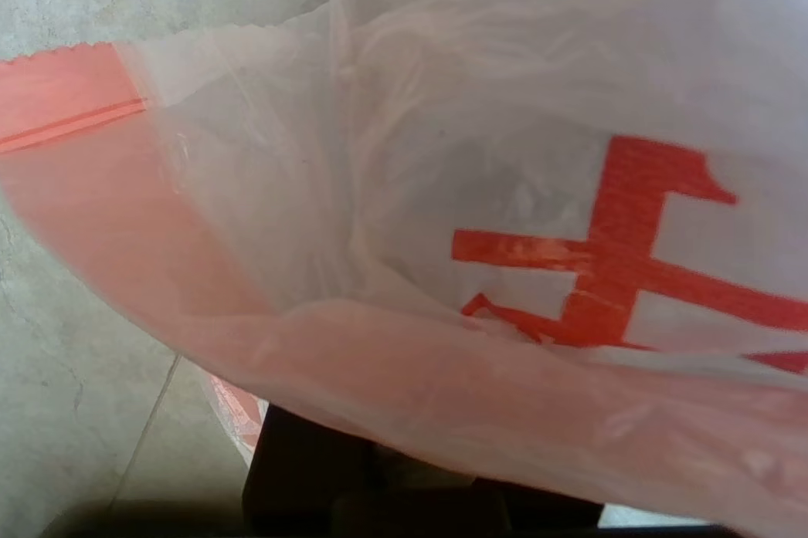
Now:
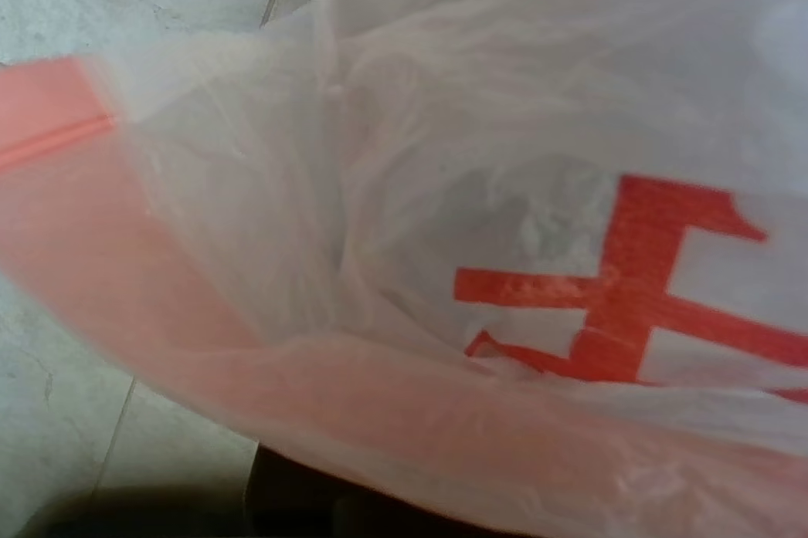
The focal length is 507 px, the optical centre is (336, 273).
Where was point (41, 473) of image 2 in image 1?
[63, 482]
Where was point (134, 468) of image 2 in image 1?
[154, 481]
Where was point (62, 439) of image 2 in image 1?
[87, 449]
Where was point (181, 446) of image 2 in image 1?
[202, 462]
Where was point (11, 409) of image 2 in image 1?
[41, 417]
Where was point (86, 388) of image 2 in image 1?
[114, 400]
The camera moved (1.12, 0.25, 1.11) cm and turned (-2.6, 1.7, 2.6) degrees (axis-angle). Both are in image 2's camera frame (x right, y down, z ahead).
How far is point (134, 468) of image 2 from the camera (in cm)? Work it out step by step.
Same point in image 1: (154, 481)
Lens distortion: small
With the camera's turn undone = (154, 481) rotated by (2.6, -1.7, -2.6) degrees = (149, 465)
Shift in x = 149 - 134 = 15 px
Pixels from centre = 149 - 336 = -187 px
Depth = (focal length × move right - pixels from centre × move ahead) / shift = (507 × 1.12 - (-187) × 1.11) / 15 = (567.84 - (-207.57)) / 15 = 775.41 / 15 = 51.7 cm
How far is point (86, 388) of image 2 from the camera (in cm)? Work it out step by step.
Same point in image 1: (114, 400)
Lens distortion: small
With the camera's turn undone = (114, 400) rotated by (2.6, -1.7, -2.6) degrees = (104, 388)
Shift in x = 104 - 86 = 18 px
Pixels from centre = 104 - 336 = -232 px
Depth = (focal length × move right - pixels from centre × move ahead) / shift = (507 × 1.12 - (-232) × 1.11) / 18 = (567.84 - (-257.52)) / 18 = 825.36 / 18 = 45.9 cm
